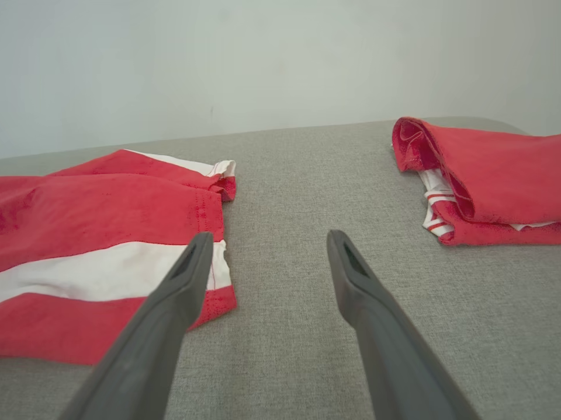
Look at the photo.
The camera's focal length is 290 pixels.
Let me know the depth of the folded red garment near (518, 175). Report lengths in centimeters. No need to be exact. 22 centimeters
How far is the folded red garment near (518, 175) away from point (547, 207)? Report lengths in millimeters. 37 millimeters
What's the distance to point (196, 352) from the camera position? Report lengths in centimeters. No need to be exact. 16 centimeters
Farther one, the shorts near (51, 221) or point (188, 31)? point (188, 31)
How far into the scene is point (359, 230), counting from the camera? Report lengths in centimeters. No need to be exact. 23 centimeters
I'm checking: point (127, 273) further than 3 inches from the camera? yes
